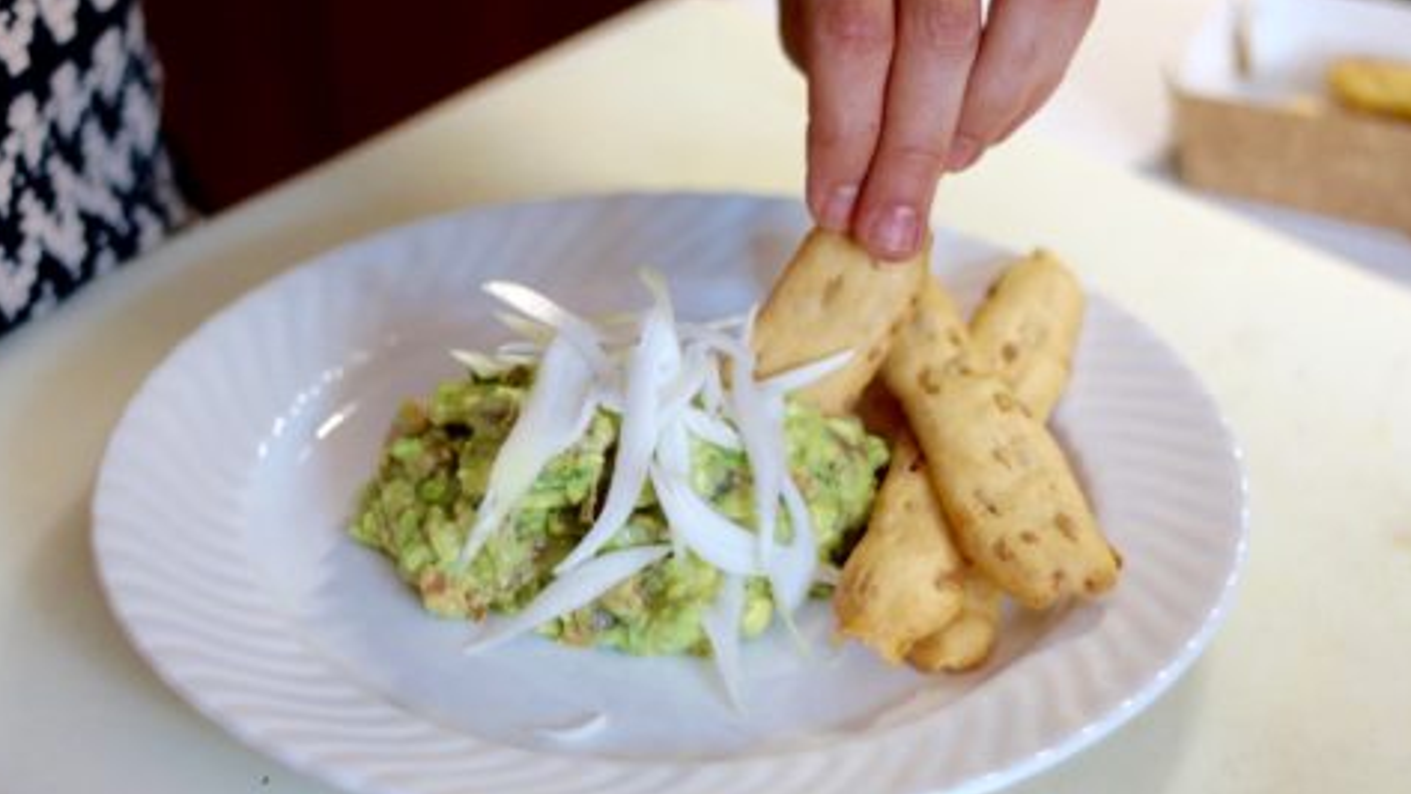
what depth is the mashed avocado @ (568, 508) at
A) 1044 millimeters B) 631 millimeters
B
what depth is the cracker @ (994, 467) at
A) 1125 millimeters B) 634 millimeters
B
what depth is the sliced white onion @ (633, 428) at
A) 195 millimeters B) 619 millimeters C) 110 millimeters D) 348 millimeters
B
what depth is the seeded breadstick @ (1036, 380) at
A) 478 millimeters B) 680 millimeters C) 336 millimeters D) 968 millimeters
B
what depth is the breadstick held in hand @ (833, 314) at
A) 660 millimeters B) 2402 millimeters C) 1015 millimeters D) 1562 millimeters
A
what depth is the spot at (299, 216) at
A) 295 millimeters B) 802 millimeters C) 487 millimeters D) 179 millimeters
B
